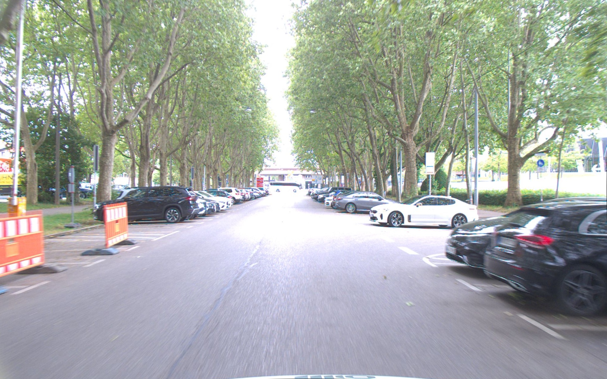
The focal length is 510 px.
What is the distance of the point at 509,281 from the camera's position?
7.06 meters

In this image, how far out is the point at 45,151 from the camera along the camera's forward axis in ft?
129

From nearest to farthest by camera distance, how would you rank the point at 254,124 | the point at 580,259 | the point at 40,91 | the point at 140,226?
the point at 580,259, the point at 140,226, the point at 40,91, the point at 254,124

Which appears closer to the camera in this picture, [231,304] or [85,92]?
[231,304]

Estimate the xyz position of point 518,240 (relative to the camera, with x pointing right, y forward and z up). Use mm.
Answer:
(2905, 7077, -721)

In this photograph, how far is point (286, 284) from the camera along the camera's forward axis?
8.16 metres

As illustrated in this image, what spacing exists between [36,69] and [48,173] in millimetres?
15230

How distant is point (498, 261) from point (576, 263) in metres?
1.15

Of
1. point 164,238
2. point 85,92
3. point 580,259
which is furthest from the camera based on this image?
point 85,92

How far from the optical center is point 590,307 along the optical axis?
252 inches

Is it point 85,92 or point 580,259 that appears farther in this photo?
point 85,92

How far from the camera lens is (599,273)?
634cm

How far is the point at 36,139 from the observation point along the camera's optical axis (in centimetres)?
3754

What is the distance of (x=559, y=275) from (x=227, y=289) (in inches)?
181

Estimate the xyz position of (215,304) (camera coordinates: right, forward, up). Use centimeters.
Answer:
(-123, 678, -150)

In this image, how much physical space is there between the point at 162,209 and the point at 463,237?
16.7 m

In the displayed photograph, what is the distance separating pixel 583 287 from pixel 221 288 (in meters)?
5.00

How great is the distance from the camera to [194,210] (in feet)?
76.8

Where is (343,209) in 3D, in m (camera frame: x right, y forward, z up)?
(2.28, 33.62, -1.47)

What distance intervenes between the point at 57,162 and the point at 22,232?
113 ft

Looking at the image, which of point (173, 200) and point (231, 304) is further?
point (173, 200)

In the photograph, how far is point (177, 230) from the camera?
19291mm

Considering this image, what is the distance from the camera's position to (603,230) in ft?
25.4
